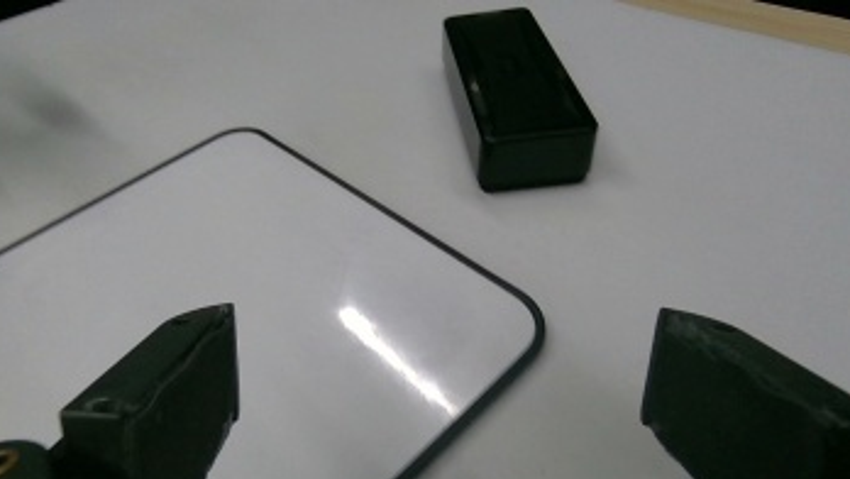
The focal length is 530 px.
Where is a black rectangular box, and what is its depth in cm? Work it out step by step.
Position in the image: (519, 101)
Opposite edges: (463, 115), (573, 82)
Size in pixels = sqrt((573 - 463)**2 + (115 - 82)**2) = 115 px
Real size ~ 5.1 cm
Distance = focal length * real size / size in pixels = 530 * 5.1 / 115 = 23.5 cm
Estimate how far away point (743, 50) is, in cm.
28.8
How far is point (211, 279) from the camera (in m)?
0.212
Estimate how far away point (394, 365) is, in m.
0.177
